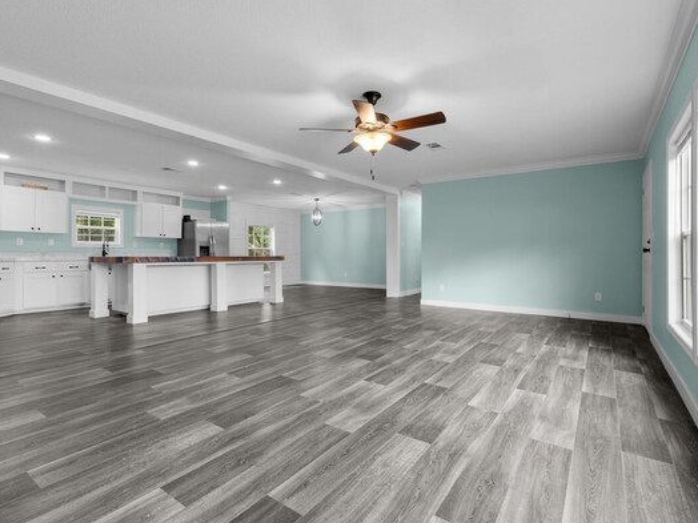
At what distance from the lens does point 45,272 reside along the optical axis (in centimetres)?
626

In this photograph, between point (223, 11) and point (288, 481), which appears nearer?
point (288, 481)

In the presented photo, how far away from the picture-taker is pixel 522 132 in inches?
164

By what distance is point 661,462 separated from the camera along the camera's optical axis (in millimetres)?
1696

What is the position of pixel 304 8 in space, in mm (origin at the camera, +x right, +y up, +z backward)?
(-263, 1502, -2123)

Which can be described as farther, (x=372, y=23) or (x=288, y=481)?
(x=372, y=23)

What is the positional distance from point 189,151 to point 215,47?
2857mm

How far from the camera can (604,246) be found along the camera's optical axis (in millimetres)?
5162

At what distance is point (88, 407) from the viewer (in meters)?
2.37

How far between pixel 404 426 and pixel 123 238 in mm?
7619

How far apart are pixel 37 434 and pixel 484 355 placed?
129 inches

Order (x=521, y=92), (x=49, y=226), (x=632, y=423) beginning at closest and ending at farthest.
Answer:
(x=632, y=423)
(x=521, y=92)
(x=49, y=226)

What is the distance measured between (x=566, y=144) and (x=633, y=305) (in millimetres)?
2439

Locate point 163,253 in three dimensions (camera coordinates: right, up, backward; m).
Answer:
(-4.22, 0.20, -8.39)

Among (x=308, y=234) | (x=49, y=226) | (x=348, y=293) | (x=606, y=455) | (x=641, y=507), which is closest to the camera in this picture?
(x=641, y=507)

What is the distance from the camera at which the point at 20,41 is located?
2511mm

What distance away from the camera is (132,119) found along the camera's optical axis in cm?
360

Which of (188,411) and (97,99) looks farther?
(97,99)

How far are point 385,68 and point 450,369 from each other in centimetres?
247

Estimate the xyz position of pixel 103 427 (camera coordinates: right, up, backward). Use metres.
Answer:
(-1.38, -0.93, -2.10)

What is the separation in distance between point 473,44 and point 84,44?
2.69m

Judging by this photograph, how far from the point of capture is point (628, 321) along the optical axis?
16.4ft

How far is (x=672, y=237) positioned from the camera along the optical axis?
2.96 metres
